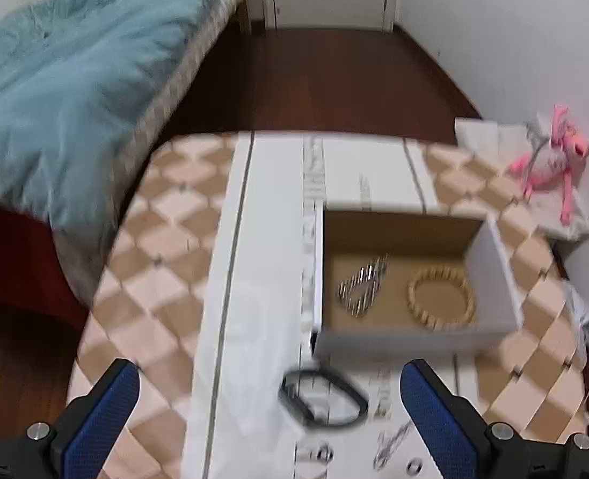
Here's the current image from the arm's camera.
Measure the straight-line distance from pixel column 321, row 350 to the blue duvet at column 38, row 117. Answer in millimeters.
Answer:
Roughly 454 millimeters.
how much farther is pixel column 474, row 241 compared to the open cardboard box at column 411, row 341
Answer in millimeters.
Answer:
Roughly 75 millimeters.
For pixel column 241, row 432 and the blue duvet at column 38, row 117, whose distance to the camera is larger?
Answer:
The blue duvet at column 38, row 117.
From where this photo was taken, how far away is pixel column 232, row 172 (millimeters)?
Answer:
Roughly 434 millimeters.
Quick sanity check: pixel column 458, row 449 more than 30 millimeters out from the camera? (yes/no)
Answer:
Yes.
